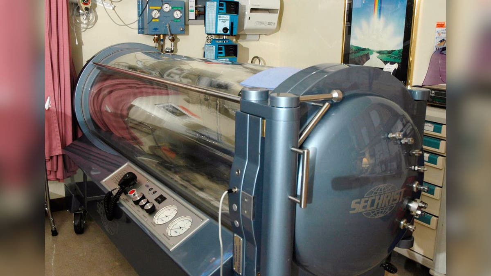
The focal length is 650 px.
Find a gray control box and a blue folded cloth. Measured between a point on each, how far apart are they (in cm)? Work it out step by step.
Gray control box: at (165, 204), depth ≈ 323.8 cm
Blue folded cloth: at (269, 77), depth ≈ 288.7 cm
Difference in the image plane ≈ 78.7 cm
Depth difference = 323.8 − 288.7 = 35.1 cm
Total distance = √(difference in the image plane² + depth difference²) = √(78.7² + 35.1²) = 86.2 cm
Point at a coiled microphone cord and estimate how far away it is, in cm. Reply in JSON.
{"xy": [111, 203], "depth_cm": 345.8}
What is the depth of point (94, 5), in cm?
469.5
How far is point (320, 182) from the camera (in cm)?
250.9
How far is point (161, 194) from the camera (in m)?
3.315
